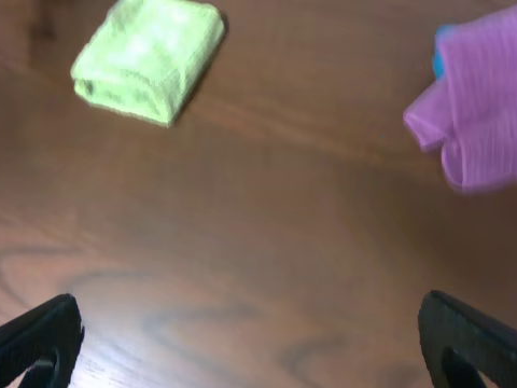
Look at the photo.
left/right distance from the fingertips to the green cloth at x=140, y=64
Use a full sentence. -> The off-center distance of the green cloth at x=140, y=64 from the gripper centerline is 12.3 cm left.
How far is the green cloth at x=140, y=64 beyond where the jaws currently end, along the gripper axis? Use a full sentence. -> Along where the gripper points, the separation between its tips and the green cloth at x=140, y=64 is 36.0 cm.
